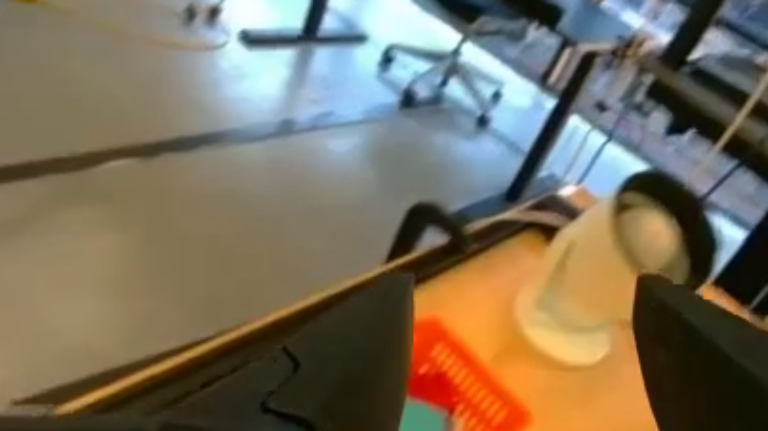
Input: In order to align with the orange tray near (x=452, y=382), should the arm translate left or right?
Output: left
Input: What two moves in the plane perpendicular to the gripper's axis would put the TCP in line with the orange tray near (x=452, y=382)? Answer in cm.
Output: left by 2.1 cm, down by 24.6 cm
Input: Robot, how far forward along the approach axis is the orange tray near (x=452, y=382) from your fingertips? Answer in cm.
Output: 30.1 cm
